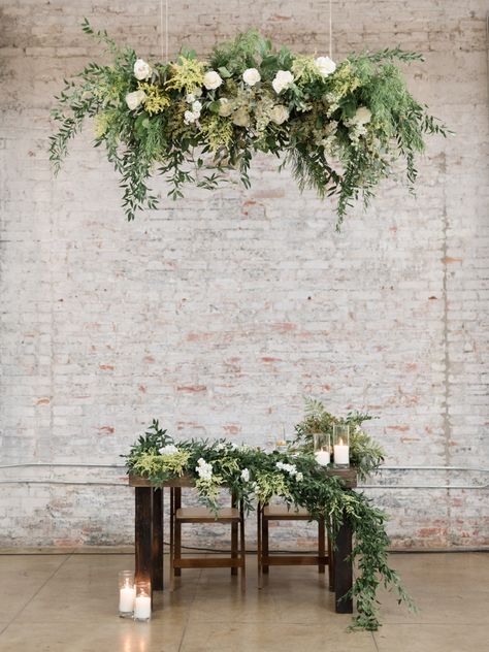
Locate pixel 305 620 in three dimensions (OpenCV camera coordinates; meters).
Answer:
(0.33, 1.59, 4.80)

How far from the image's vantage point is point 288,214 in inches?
274

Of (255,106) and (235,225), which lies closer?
(255,106)

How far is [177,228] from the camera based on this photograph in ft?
22.8

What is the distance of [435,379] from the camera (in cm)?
687

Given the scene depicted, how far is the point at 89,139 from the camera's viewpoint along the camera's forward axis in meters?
7.03

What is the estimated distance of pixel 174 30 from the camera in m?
7.02

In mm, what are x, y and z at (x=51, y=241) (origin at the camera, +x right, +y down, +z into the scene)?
(-1512, -657, 6953)

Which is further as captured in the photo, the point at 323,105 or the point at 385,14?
the point at 385,14

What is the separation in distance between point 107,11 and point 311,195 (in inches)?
85.2

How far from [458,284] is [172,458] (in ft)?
9.96

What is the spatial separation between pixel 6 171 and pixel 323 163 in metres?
3.47

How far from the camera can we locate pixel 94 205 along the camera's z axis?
6965 mm

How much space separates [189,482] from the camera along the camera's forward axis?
494 cm

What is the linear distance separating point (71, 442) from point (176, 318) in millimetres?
1261

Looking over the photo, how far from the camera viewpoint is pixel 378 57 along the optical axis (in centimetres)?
398

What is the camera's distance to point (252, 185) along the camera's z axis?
695 centimetres

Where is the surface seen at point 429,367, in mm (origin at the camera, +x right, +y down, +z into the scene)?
(1432, 323, 6875)

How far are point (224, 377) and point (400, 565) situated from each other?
1.92 meters

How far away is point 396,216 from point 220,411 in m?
2.05

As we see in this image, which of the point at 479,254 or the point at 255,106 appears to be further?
the point at 479,254
